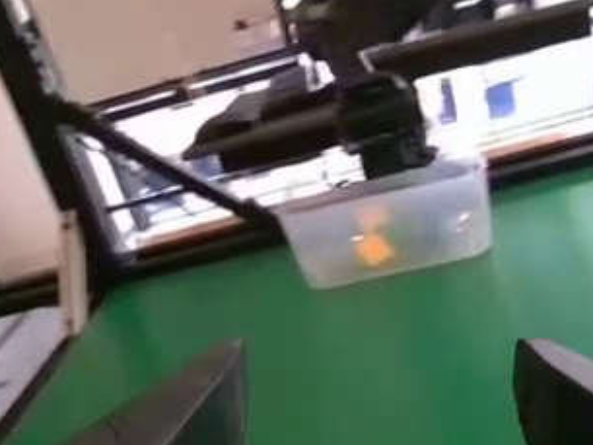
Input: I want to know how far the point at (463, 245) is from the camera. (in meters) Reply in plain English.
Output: From the viewpoint of this photo, the point at (463, 245) is 0.589 m away.
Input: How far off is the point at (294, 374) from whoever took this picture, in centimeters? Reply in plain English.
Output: From the lens, the point at (294, 374) is about 48.4 cm away.
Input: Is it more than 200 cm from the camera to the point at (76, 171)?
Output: No.
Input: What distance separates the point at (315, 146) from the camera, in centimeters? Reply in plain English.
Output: The distance from the camera to the point at (315, 146) is 113.6 cm.
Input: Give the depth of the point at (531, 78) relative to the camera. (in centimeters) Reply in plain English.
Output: The point at (531, 78) has a depth from the camera of 310.0 cm.
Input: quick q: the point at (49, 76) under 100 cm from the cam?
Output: Yes.
